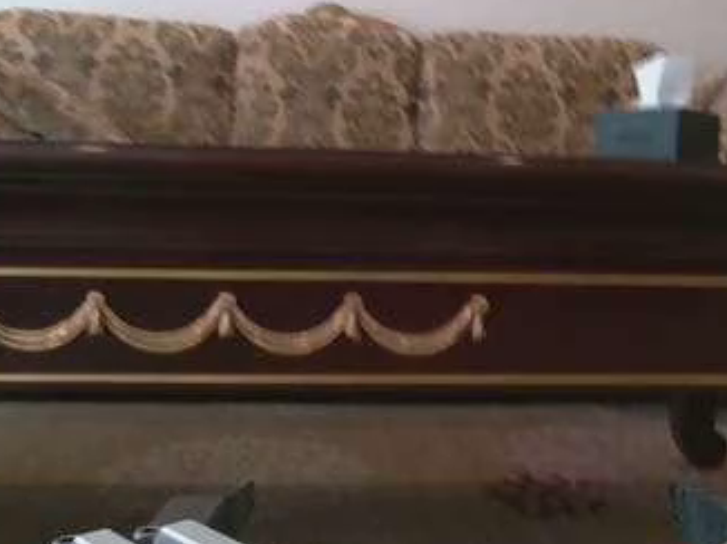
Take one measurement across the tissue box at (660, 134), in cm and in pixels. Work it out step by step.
Actual size ~ 15.1 cm
Endpoints: (595, 129), (719, 139)
Size in pixels = sqrt((719 - 595)**2 + (139 - 129)**2) = 124 px
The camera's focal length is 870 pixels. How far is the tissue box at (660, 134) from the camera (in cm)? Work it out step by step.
Distance = focal length * actual size / size in pixels = 870 * 15.1 / 124 = 105.9 cm
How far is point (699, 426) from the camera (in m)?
1.497
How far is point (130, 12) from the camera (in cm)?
255.7
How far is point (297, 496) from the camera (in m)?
1.306
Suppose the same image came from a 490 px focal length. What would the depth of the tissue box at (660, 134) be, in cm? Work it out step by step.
Distance = focal length * actual size / size in pixels = 490 * 15.1 / 124 = 59.7 cm
